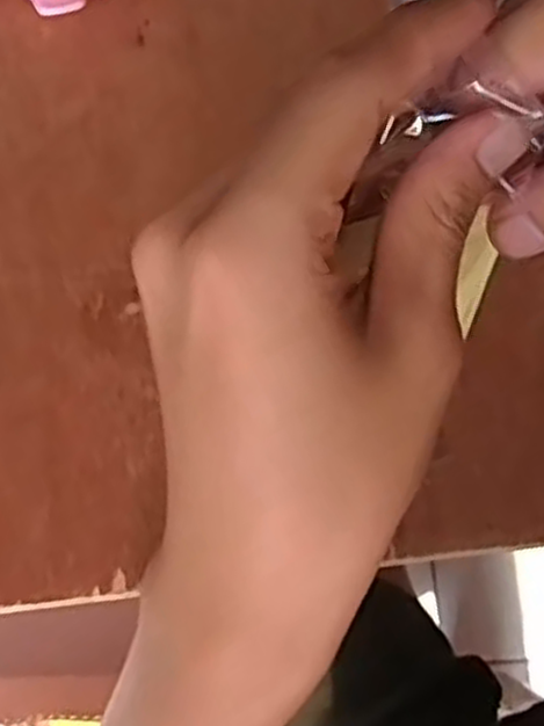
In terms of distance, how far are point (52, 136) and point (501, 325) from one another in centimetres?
18.3

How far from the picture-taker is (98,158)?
0.339 m

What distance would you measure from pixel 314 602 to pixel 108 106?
9.06 inches

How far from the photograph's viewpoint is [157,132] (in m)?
0.344

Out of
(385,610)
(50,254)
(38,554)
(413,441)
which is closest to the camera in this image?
(413,441)

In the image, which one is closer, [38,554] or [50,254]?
[38,554]

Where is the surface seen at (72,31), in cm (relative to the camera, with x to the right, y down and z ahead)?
(-8.2, -13.6, 36.0)

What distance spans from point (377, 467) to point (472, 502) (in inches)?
4.76

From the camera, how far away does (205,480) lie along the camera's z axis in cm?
19.2

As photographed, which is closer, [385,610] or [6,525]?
[6,525]

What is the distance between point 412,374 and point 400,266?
24 millimetres

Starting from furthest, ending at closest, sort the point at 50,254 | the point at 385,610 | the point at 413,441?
the point at 385,610, the point at 50,254, the point at 413,441

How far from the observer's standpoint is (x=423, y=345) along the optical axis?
18.8 centimetres

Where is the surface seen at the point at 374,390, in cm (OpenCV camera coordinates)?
(2.0, 0.5, 18.2)

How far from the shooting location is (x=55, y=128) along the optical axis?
13.56 inches

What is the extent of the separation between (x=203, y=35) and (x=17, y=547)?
21.6 cm

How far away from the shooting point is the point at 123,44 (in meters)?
0.359

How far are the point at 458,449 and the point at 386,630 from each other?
11.55 inches

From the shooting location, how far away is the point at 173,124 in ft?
1.137

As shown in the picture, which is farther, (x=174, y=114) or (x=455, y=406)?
(x=174, y=114)

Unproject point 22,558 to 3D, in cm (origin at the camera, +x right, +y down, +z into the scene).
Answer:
(-7.7, 6.0, 28.1)

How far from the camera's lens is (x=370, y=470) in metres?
0.183

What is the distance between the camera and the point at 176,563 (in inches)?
8.11
